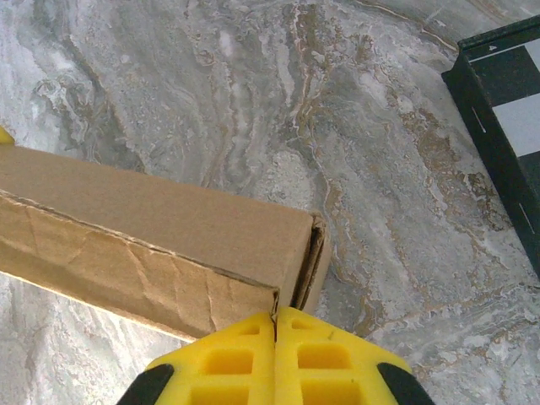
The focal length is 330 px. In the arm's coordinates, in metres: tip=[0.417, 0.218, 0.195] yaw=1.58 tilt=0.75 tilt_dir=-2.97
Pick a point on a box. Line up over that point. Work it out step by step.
Box: pixel (492, 80)
Going straight down, the gripper lands at: (307, 310)
Offset right in the picture ≈ 0.144 m
Offset up in the picture ≈ 0.158 m
Picture right, in the arm's axes = (cos(yaw), sin(yaw)) = (cos(1.58), sin(1.58)) = (-0.009, 1.000)
Picture up, in the arm's axes = (-sin(yaw), cos(yaw)) = (-1.000, -0.009)
Move = offset right * picture right + offset up * picture up = 0.144 * (-0.009, 1.000) + 0.158 * (-1.000, -0.009) = (-0.159, 0.143) m
Target = tip + move = (0.417, 0.218) + (-0.159, 0.143) = (0.258, 0.361) m
Distance to move = sqrt((-0.159)^2 + 0.143^2) = 0.214 m
Lined up to begin with (within 0.02 m)? 0.214 >= 0.02, so no
